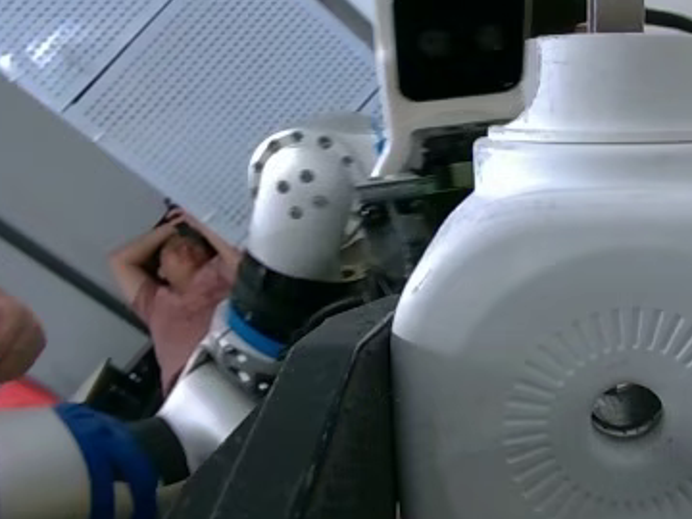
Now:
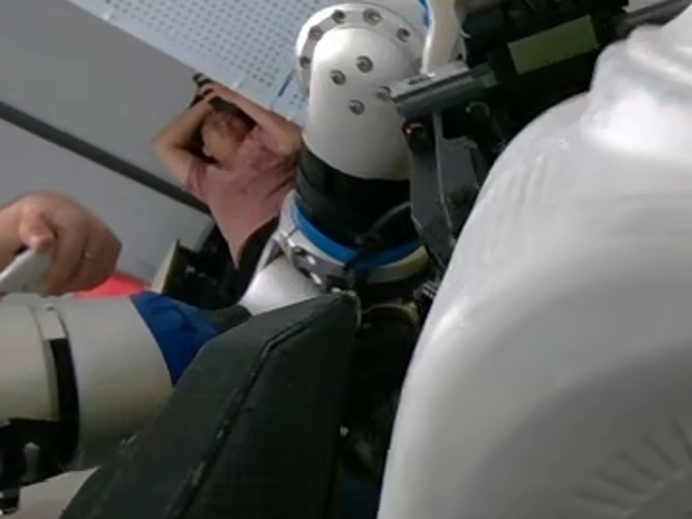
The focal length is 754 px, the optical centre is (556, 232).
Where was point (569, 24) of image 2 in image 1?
hidden
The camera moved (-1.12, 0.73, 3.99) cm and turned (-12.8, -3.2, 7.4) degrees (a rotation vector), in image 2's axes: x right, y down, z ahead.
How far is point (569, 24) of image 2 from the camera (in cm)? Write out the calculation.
Same point in image 1: hidden, so can't triangulate
Depth ≈ 15.9 cm
